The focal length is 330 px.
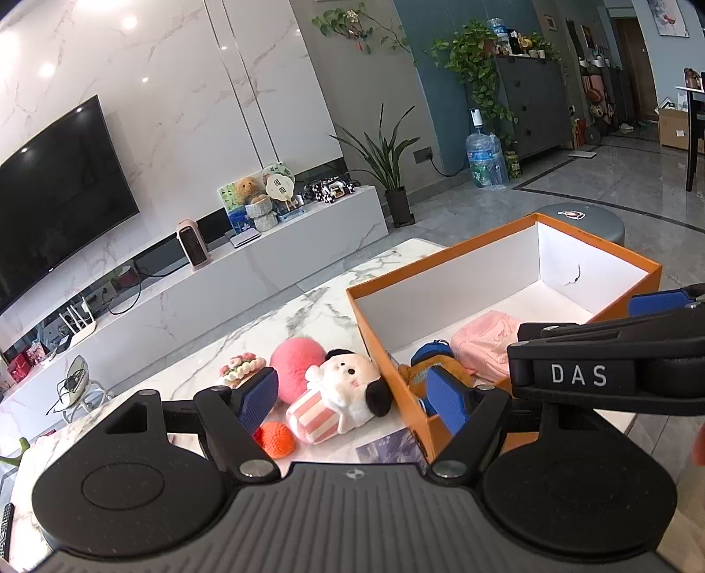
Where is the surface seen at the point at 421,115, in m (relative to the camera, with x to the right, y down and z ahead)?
(0.466, -1.240, 2.008)

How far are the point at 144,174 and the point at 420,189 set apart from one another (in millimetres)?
1755

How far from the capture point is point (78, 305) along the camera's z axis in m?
1.309

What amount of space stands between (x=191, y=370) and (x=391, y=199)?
157.4 centimetres

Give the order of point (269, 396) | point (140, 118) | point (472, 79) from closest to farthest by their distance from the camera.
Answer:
point (269, 396)
point (140, 118)
point (472, 79)

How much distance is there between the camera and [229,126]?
1.481 meters

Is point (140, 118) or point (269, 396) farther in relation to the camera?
point (140, 118)

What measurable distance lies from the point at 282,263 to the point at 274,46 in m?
1.246

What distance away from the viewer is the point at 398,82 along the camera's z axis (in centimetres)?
184.6

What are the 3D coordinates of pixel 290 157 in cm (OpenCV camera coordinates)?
(-35.6, -76.3, 169.9)

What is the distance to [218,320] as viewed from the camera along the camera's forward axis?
152.9 cm

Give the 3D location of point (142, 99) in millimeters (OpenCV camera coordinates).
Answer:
(-1081, -996, 1195)

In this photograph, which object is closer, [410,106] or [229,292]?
[229,292]

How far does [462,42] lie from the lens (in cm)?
177.7

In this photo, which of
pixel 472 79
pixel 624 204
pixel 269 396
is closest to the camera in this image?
pixel 269 396

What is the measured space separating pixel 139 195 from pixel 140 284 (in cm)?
47.7

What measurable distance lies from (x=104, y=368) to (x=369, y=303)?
5.273 feet

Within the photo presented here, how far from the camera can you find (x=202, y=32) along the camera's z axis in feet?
3.921

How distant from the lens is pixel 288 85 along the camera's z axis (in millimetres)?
1543

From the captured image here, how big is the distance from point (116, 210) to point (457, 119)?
2.290 metres

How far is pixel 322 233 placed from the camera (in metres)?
1.650

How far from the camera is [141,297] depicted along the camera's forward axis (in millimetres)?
1377

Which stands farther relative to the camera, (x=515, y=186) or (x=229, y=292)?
(x=515, y=186)
